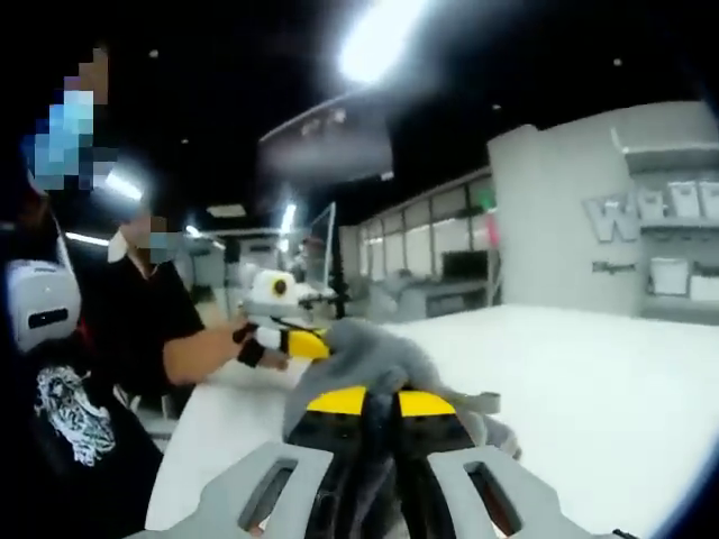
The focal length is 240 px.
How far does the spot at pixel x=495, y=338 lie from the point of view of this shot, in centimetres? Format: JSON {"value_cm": 56.8}
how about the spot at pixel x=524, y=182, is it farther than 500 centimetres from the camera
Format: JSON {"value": false}
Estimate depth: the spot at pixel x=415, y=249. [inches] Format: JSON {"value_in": 192.8}
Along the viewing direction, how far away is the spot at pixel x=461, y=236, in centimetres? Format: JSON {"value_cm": 389.0}
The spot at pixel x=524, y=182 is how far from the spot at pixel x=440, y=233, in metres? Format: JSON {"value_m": 2.188}
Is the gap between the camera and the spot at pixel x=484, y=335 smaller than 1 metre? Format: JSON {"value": true}
